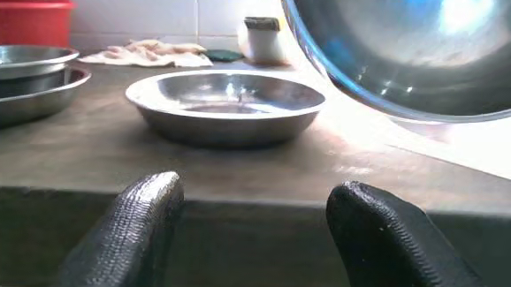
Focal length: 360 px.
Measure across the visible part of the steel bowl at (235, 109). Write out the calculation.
Physical span ≈ 12.7 cm
Endpoints: (138, 109), (319, 109)
Span in pixels = 319 - 138 = 181 px
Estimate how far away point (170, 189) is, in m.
0.089
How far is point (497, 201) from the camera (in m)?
0.198
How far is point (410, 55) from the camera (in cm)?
23.9
